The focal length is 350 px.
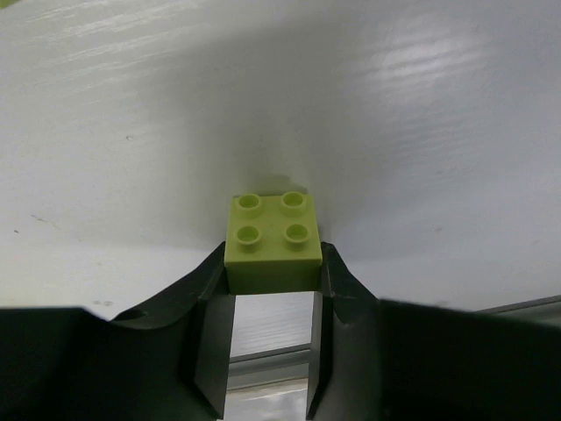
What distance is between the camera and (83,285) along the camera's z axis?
161 millimetres

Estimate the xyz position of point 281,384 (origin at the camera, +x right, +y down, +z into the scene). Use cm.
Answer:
(0.1, 12.5, 25.1)

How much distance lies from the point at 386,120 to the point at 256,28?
0.051 metres

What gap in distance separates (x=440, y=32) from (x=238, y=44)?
5.7 centimetres

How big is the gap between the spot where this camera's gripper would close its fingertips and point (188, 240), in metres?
0.033

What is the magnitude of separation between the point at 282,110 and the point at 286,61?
0.015 meters

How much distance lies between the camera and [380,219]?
0.485ft

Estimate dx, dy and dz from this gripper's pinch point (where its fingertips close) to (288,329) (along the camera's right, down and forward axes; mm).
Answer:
(11, 53, 57)

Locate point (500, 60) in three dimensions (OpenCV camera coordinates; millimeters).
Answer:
(68, -47, 104)

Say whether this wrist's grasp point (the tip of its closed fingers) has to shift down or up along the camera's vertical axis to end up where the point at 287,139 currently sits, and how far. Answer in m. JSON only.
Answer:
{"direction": "up", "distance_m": 0.042}

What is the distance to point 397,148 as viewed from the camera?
12.3 cm

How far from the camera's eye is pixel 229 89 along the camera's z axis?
10.3cm

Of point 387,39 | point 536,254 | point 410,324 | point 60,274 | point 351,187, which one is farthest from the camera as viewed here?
point 536,254

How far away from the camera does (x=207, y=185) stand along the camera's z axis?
0.127 m

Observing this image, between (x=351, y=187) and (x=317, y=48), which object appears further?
(x=351, y=187)

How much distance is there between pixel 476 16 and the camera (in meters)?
0.095

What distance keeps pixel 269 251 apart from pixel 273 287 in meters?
0.016

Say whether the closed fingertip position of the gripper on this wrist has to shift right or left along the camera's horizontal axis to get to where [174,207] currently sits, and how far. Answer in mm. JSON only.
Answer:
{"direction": "left", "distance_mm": 35}

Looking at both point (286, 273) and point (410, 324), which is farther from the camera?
point (286, 273)

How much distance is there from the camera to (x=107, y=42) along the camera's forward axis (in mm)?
91

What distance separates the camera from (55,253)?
5.71 inches

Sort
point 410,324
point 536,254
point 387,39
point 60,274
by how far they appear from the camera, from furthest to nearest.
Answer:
point 536,254
point 60,274
point 387,39
point 410,324

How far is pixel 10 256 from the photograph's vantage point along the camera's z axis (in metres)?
0.144

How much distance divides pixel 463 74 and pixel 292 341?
0.571ft

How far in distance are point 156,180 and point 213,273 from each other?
0.042m

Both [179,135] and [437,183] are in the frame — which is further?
[437,183]

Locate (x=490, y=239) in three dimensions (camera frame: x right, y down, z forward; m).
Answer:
(0.101, 0.013, 0.165)
